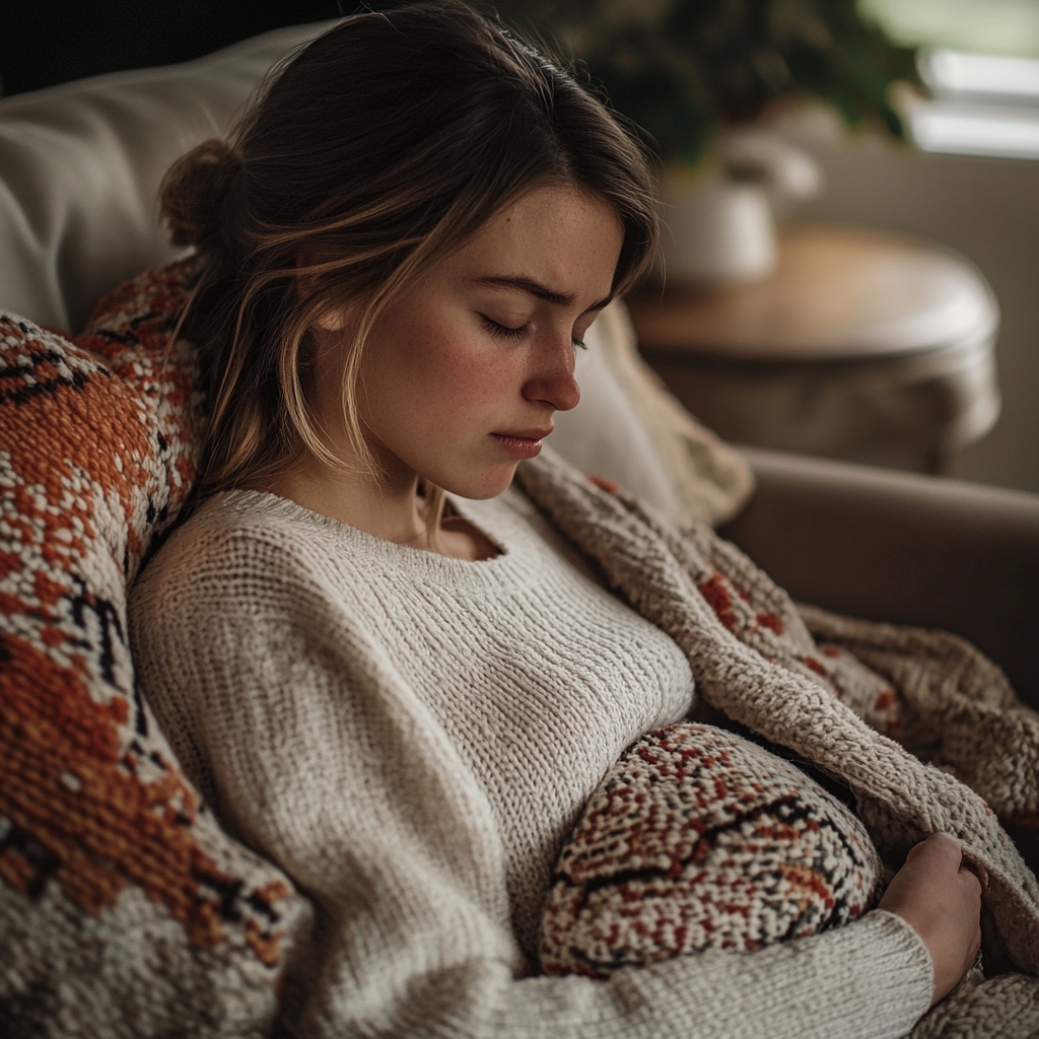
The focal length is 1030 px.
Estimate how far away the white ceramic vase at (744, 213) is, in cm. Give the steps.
Endpoints: (661, 187), (821, 187)
Real span: about 27.6 cm
Apparent span = 821 - 661 = 160 px
Distance = focal length * real span / apparent span = 1030 * 27.6 / 160 = 177.7 cm
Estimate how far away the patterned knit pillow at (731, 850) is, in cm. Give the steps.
Endpoints: (556, 863), (882, 863)
Real span: about 19.9 cm
Apparent span = 882 - 556 = 326 px
Distance = focal length * real span / apparent span = 1030 * 19.9 / 326 = 62.9 cm
